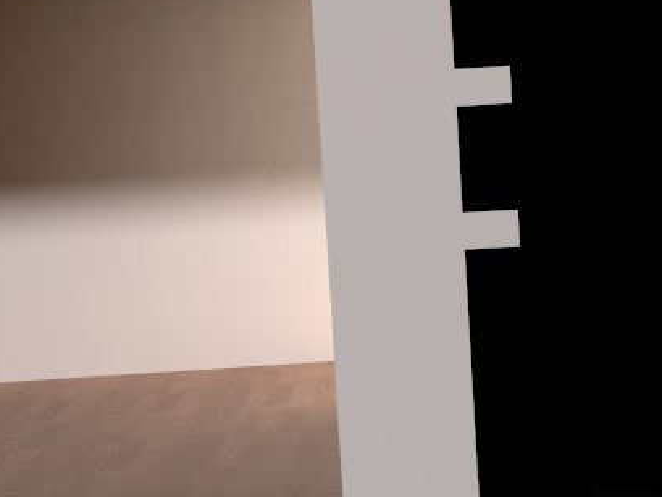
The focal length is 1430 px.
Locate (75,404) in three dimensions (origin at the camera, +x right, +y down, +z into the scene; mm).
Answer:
(-1598, 974, 9226)

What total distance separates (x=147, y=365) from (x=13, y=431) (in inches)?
68.5

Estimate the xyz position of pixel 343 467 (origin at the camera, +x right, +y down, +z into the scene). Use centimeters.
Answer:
(3, 55, 364)

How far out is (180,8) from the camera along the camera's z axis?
9.90m

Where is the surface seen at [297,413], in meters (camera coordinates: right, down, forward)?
(-0.19, 0.96, 8.41)

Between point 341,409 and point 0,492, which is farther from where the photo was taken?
point 0,492

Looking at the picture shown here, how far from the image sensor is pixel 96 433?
8.31m

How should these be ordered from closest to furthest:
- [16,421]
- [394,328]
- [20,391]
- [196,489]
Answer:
1. [394,328]
2. [196,489]
3. [16,421]
4. [20,391]

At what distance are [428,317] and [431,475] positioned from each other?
0.40 meters

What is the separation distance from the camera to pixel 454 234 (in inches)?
140

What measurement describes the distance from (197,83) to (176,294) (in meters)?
1.47

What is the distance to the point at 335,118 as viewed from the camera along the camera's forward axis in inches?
140

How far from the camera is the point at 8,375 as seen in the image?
33.5ft

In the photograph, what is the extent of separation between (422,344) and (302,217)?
21.1ft

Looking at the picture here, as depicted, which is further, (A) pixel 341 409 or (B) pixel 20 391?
(B) pixel 20 391

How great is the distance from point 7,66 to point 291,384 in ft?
9.74

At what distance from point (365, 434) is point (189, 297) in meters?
6.56

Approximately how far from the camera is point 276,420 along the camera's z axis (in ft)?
27.2

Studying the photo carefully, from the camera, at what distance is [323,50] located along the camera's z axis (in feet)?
11.6

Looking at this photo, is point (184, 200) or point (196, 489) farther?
point (184, 200)

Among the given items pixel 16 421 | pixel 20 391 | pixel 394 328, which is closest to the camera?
pixel 394 328

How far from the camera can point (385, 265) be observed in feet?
11.8

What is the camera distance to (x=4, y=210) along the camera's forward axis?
10103mm
